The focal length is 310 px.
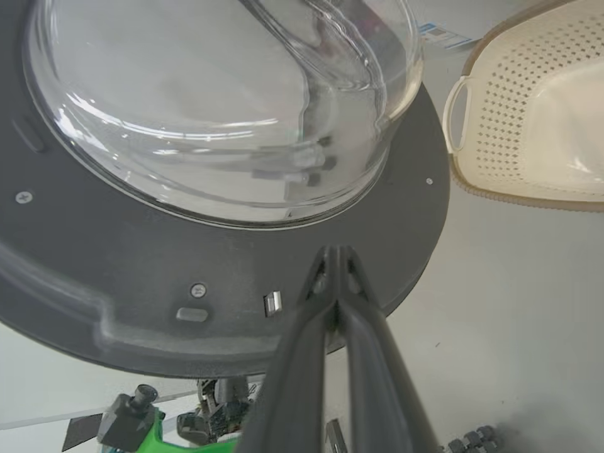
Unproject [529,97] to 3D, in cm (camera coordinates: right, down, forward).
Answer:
(28.2, -16.1, 36.8)

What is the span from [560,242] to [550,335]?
0.433 feet

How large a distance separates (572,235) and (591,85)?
18.9 centimetres

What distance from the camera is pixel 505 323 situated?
465mm

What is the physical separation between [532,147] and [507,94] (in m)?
0.077

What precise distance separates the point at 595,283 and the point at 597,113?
217mm

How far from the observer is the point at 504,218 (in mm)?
498

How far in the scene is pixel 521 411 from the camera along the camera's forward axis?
0.412 metres

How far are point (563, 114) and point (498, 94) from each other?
9.6 centimetres

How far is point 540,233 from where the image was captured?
17.06 inches

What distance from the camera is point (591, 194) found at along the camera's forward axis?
14.23 inches

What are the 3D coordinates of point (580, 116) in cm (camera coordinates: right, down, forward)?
(35.9, -14.3, 37.3)

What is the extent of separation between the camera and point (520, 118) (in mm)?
376

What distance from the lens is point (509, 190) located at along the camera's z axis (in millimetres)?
377

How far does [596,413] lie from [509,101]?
401 millimetres

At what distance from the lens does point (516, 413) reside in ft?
1.375

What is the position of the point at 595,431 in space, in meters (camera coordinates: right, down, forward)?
(0.359, 0.251, 0.318)

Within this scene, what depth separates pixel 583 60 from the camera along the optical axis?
33.2cm
